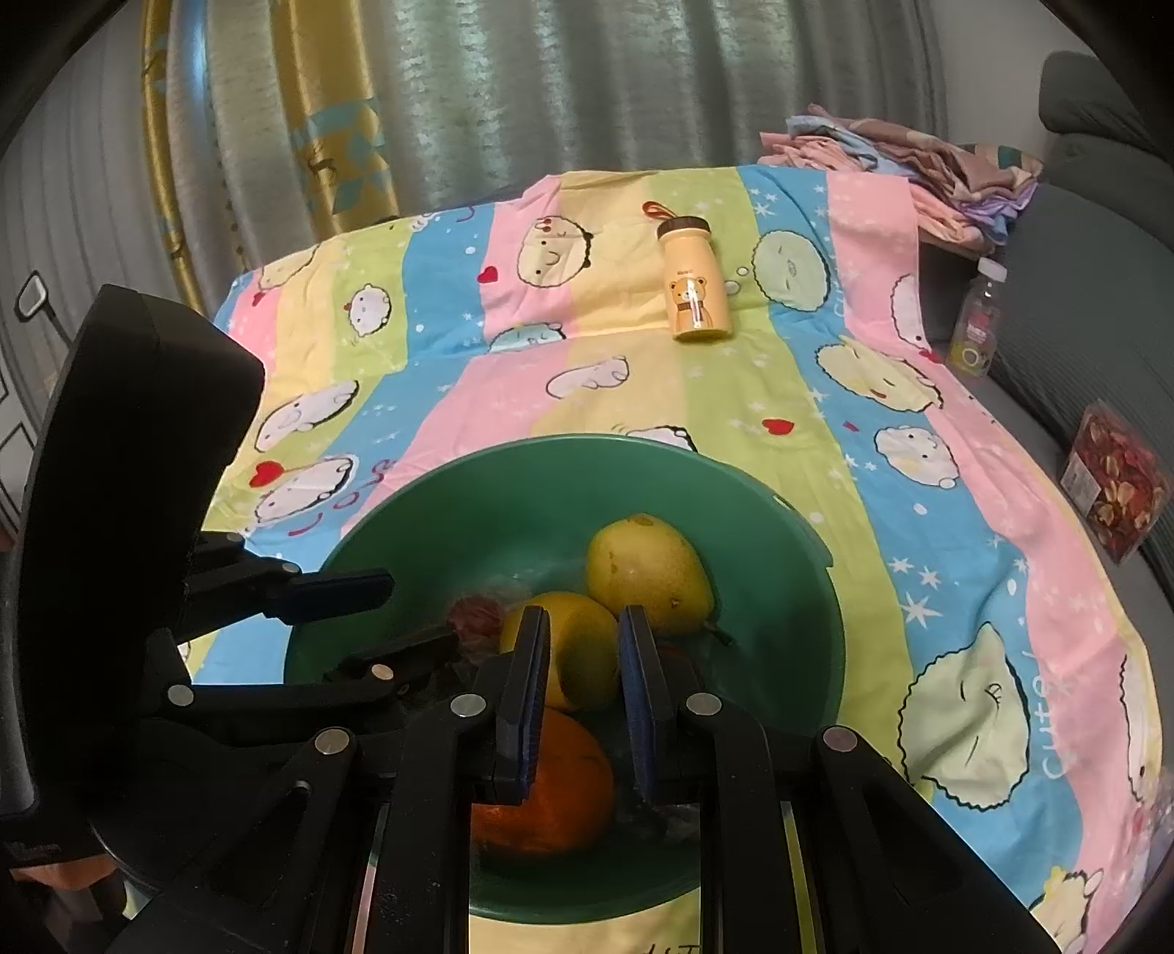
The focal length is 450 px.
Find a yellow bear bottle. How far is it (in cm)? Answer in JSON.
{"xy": [690, 282], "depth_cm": 43.2}
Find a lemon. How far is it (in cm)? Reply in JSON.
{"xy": [579, 646], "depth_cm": 16.6}
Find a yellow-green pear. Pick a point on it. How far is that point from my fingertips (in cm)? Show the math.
Where the fingertips would meet: pixel (587, 626), depth ≈ 12.9 cm
Yellow-green pear: pixel (646, 573), depth ≈ 19.3 cm
Forward = object depth − fingertip depth = 19.3 − 12.9 = 6.4 cm
Right of the fingertips ≈ 2.6 cm
Down from the fingertips ≈ -0.6 cm
Straight-line distance = √(forward² + right² + down²) = √(6.4² + 2.6² + (-0.6)²) = 6.9 cm
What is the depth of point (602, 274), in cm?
49.9
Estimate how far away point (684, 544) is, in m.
0.20
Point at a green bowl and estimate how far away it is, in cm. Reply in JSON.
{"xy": [513, 500], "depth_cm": 23.5}
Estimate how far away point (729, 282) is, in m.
0.48
